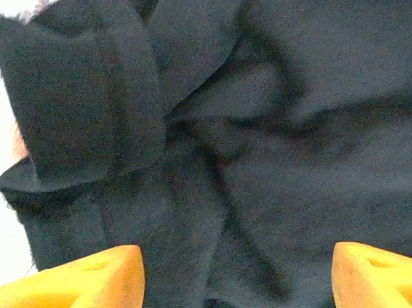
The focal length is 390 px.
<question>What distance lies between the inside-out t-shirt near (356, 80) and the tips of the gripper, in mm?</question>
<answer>roughly 119 millimetres</answer>
